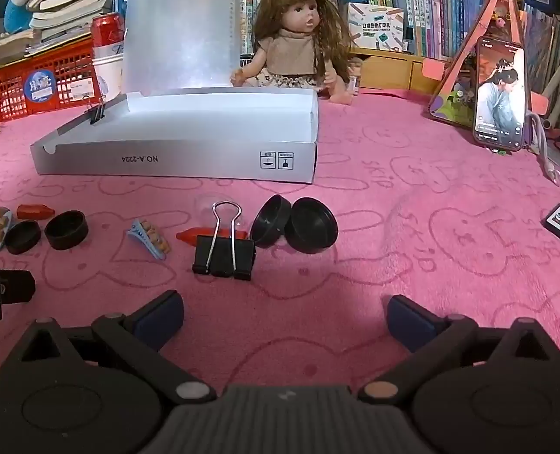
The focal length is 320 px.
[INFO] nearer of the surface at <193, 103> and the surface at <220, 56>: surface at <193, 103>
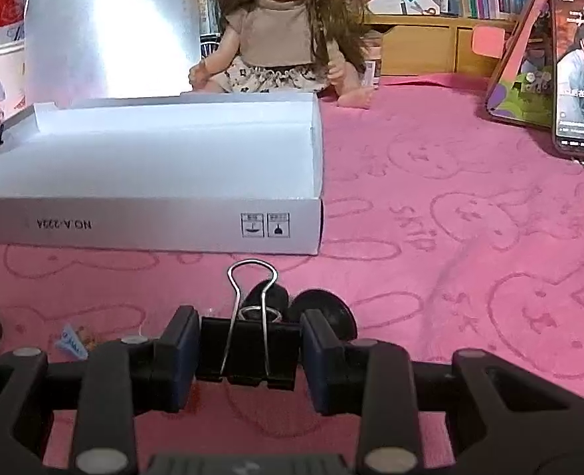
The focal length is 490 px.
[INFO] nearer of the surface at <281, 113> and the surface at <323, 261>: surface at <323, 261>
